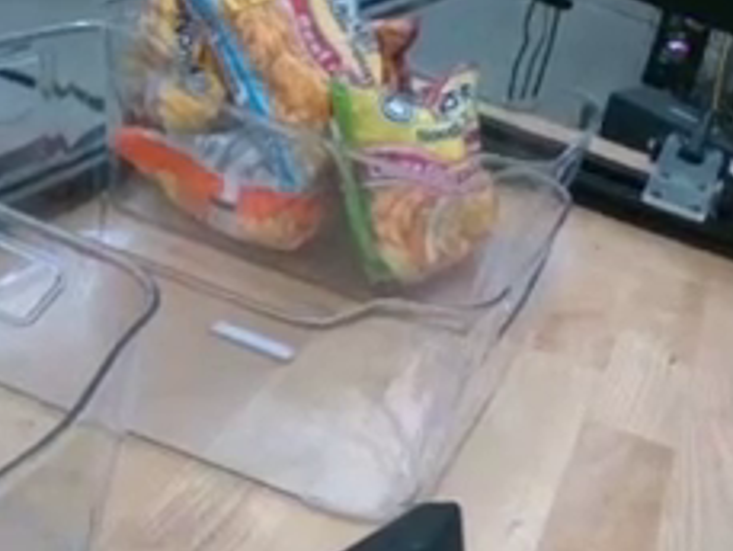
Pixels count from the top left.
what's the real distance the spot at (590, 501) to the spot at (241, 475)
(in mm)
150 mm.
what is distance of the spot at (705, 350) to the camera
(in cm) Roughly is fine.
60 cm.
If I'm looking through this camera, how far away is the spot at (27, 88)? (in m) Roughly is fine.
0.53 m.
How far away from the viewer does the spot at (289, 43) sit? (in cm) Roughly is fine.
57 cm.
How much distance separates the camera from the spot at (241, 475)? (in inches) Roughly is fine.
17 in.
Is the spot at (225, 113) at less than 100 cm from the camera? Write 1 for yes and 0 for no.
1
